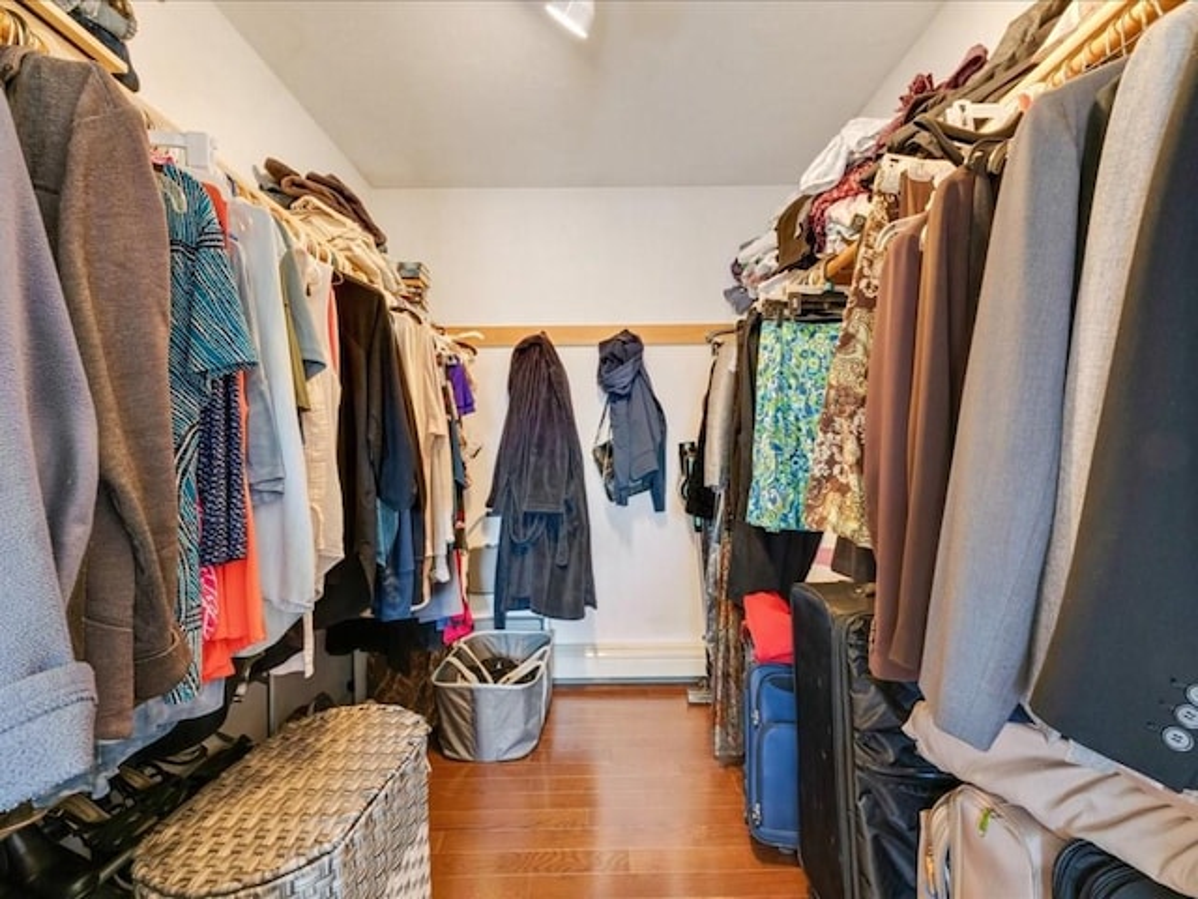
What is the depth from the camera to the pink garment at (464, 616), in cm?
186.9
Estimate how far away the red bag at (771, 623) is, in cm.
154.3
